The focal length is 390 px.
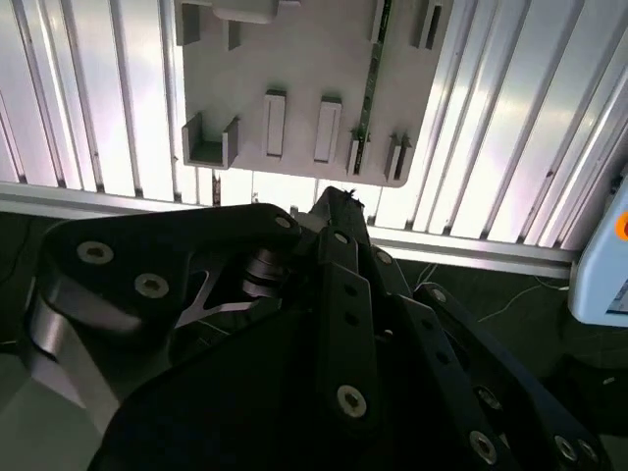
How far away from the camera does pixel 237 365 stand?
0.07 meters

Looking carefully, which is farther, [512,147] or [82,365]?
[512,147]

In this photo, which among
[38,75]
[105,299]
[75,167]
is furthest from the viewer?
[75,167]

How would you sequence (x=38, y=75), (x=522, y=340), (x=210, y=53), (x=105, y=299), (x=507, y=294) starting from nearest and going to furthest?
(x=105, y=299)
(x=210, y=53)
(x=38, y=75)
(x=507, y=294)
(x=522, y=340)

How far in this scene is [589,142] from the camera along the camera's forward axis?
1.143 feet

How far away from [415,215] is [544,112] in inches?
5.70

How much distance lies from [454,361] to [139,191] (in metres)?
0.38

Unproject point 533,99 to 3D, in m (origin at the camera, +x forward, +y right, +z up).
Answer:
(0.332, 0.191, 0.116)

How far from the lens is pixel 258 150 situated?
1.168ft

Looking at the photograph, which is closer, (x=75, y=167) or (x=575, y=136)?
(x=575, y=136)

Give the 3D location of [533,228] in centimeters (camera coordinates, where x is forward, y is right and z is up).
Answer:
(39.8, 22.8, 0.5)

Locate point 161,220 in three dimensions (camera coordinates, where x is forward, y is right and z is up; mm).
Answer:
(89, -35, 3)

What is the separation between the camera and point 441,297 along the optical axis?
0.12 m

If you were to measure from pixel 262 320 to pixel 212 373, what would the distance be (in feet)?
0.06

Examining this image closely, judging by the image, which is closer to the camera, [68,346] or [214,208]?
[68,346]

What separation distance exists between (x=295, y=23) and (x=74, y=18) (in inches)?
7.13

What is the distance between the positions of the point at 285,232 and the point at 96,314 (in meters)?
0.05

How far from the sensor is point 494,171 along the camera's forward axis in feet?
1.21

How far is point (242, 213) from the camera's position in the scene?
0.351 feet

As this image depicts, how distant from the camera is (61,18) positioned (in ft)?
1.02

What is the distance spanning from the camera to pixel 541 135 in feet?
1.14

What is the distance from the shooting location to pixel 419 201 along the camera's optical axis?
1.278ft

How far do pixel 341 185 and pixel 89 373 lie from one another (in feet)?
1.08
